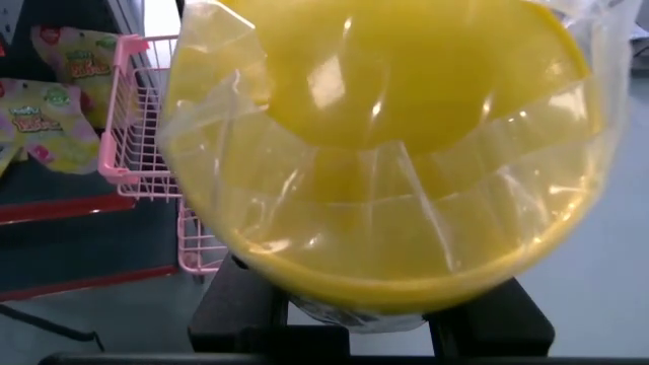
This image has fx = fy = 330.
[INFO] depth of point (18, 241) (centimeters): 99.3
[INFO] point (30, 252) behind point (87, 51) (depth) (centimeters): 32.4
[INFO] point (89, 35) observed depth (centimeters): 65.4
[INFO] viewer distance to point (106, 342) (centimeters): 101.8
[INFO] sensor-to-point (116, 142) distance (centimeters): 55.4
[INFO] real distance point (106, 342) to point (89, 35) (centimeters): 87.6
[INFO] point (129, 263) camera depth (centimeters): 102.3
